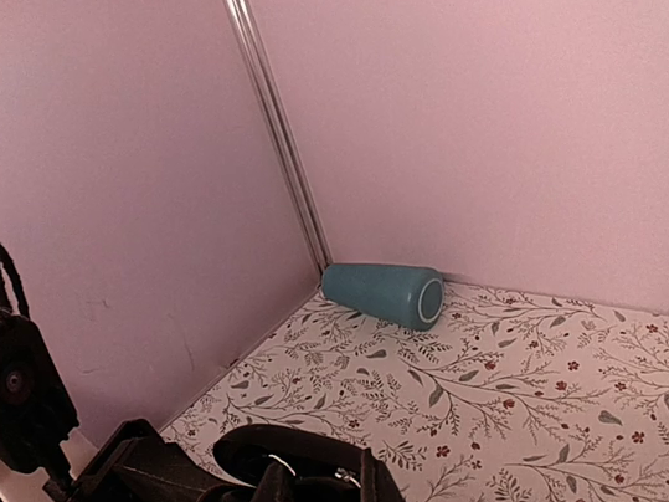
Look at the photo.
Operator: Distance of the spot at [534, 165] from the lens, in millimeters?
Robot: 545 mm
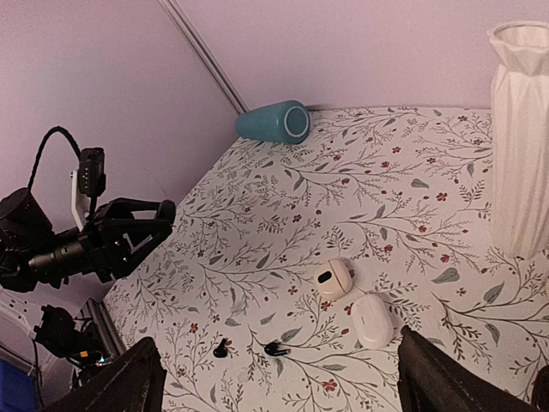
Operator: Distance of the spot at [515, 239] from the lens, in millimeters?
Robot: 231 mm
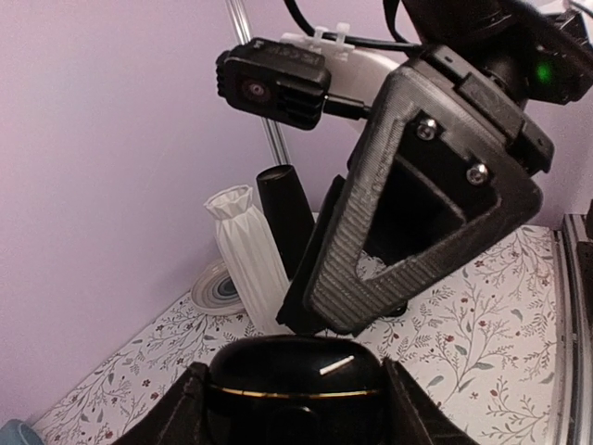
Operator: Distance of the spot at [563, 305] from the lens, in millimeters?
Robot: 342 mm
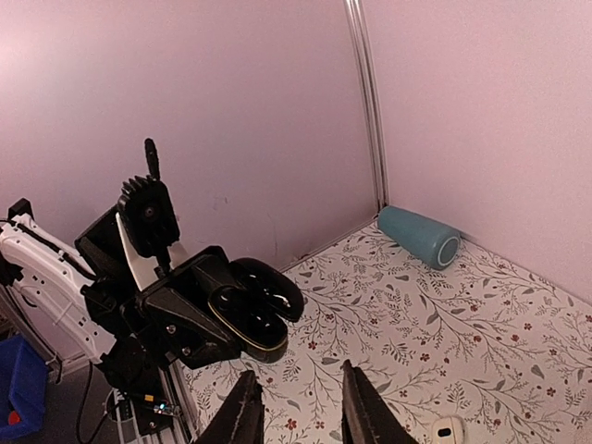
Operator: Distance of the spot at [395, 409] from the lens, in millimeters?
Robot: 412 mm
